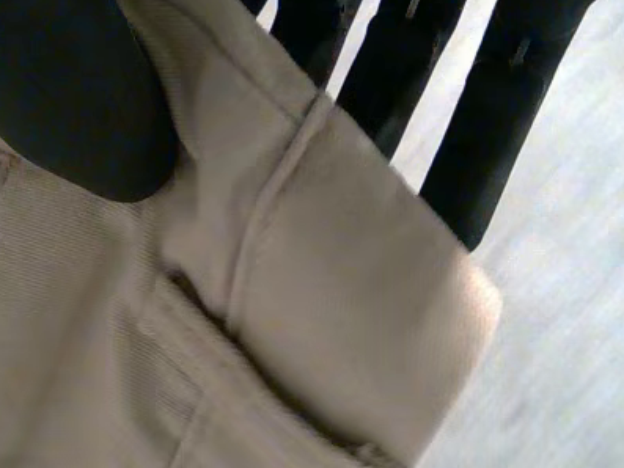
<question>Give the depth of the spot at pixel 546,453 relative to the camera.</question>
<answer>About 80.9 cm.</answer>
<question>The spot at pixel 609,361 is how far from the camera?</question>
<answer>About 83.0 cm.</answer>
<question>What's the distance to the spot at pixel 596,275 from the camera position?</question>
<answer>About 83.7 cm.</answer>
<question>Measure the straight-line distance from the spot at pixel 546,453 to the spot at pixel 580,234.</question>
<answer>About 28.3 cm.</answer>
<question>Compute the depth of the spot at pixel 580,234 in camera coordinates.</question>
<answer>About 84.0 cm.</answer>
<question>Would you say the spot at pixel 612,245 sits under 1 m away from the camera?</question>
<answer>Yes.</answer>
